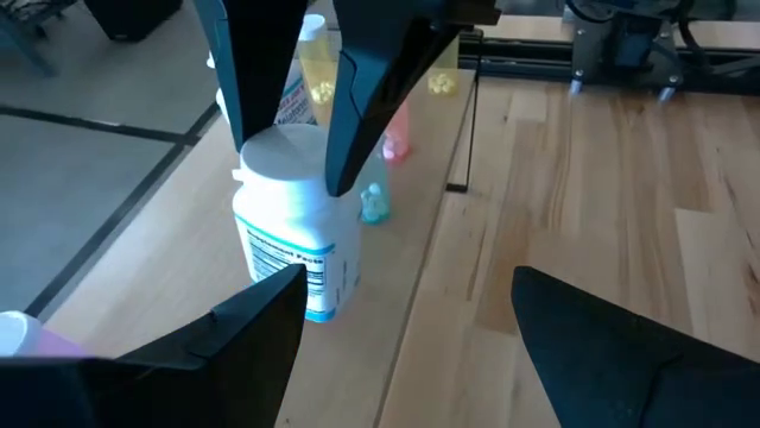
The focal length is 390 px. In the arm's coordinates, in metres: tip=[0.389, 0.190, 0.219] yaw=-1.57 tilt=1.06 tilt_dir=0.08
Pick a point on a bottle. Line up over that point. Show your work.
Bottle: at (299, 225)
Where the gripper would land: below the picture
Offset right in the picture: about -0.040 m
Offset up in the picture: about 0.030 m
Picture right, in the arm's axes = (cos(yaw), sin(yaw)) = (cos(-1.57), sin(-1.57)) = (0.001, -1.000)
Picture up, in the arm's axes = (-sin(yaw), cos(yaw)) = (1.000, 0.001)
Move = offset right * picture right + offset up * picture up = -0.040 * (0.001, -1.000) + 0.030 * (1.000, 0.001) = (0.030, 0.040) m
New position = tip + move = (0.389, 0.190) + (0.030, 0.040) = (0.419, 0.230) m
Distance to move = sqrt(0.030^2 + 0.040^2) = 0.050 m
Lined up already (within 0.02 m)? 0.050 >= 0.02, so no
